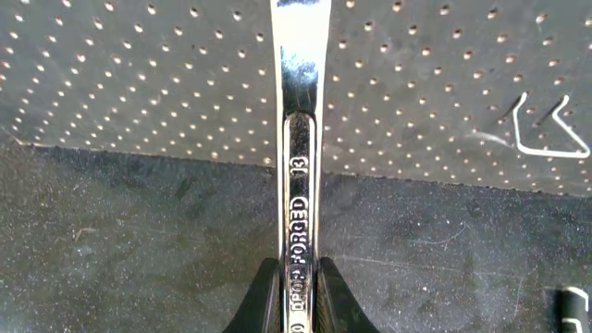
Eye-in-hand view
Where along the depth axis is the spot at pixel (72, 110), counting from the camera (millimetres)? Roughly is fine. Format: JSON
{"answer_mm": 266}
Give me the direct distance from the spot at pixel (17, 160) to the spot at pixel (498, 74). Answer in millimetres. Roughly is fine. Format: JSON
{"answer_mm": 439}
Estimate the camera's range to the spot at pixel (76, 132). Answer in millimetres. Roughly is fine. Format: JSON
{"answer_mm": 293}
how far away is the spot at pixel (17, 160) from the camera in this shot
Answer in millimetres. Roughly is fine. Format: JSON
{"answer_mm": 309}
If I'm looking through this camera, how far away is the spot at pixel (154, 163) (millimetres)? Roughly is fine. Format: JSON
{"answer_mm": 309}
